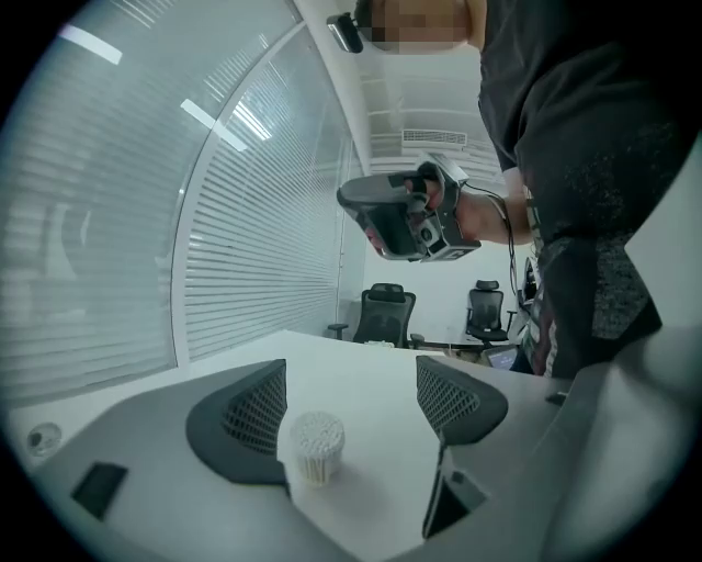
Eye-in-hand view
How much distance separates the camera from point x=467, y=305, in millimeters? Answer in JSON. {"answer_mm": 2272}
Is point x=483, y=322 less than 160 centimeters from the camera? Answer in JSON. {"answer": false}
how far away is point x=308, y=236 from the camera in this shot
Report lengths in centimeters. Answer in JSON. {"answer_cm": 81.6}
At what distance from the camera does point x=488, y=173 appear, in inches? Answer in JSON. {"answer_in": 68.1}
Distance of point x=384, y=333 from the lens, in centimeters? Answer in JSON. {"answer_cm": 150.9}
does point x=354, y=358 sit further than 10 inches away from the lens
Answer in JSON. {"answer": true}
